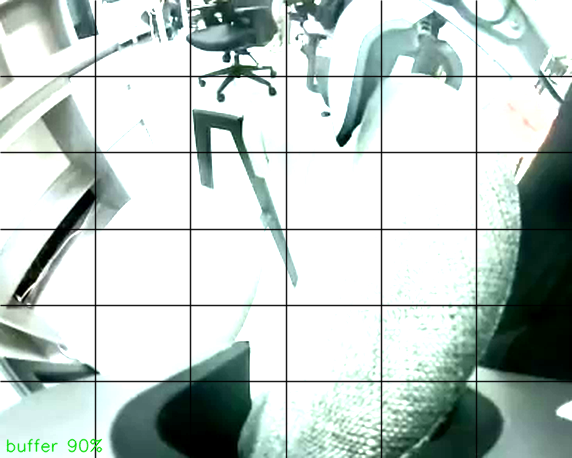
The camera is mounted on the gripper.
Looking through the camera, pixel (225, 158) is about 53.0 in away.
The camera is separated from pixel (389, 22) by 4.1 in.
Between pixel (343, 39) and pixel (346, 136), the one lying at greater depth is pixel (346, 136).
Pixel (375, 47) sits 4.8 in from the camera.
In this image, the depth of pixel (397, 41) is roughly 4.5 in.
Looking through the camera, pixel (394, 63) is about 5.1 in away.
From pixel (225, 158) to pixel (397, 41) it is 52.5 in.
